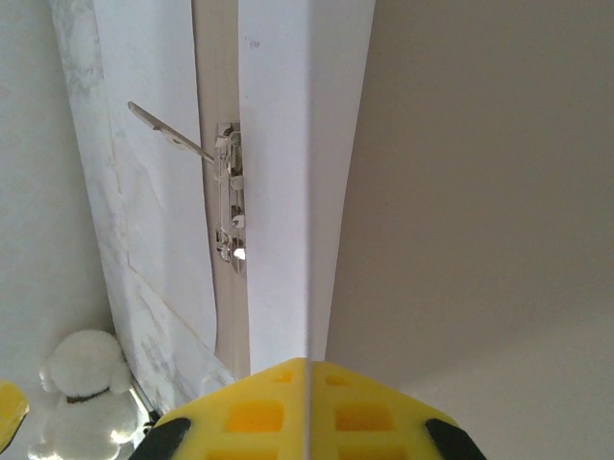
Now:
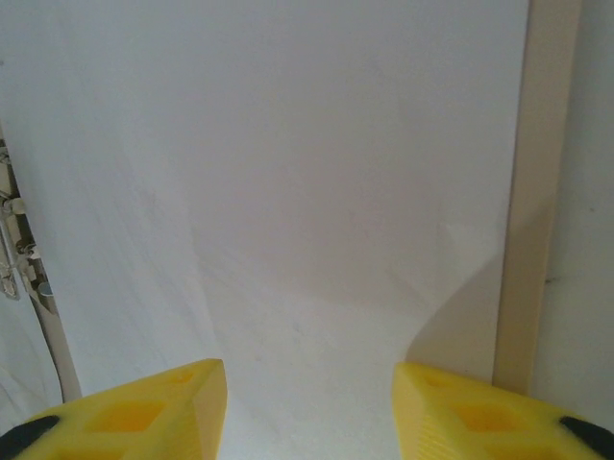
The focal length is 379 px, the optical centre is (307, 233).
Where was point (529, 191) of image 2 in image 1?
out of view
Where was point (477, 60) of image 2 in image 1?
out of view
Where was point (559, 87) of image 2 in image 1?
out of view
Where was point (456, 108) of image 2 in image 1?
out of view
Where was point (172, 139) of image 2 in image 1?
[438, 172]
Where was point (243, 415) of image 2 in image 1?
hidden
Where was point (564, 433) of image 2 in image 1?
on the gripper
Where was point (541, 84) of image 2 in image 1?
out of view
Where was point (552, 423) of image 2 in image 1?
on the gripper
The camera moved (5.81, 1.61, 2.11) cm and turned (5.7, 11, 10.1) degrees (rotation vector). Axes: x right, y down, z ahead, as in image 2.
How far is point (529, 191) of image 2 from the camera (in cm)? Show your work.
Same point in image 1: out of view, so can't triangulate
Estimated depth ≈ 6.5 cm
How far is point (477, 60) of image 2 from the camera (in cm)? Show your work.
Same point in image 1: out of view, so can't triangulate
Estimated depth ≈ 6.5 cm
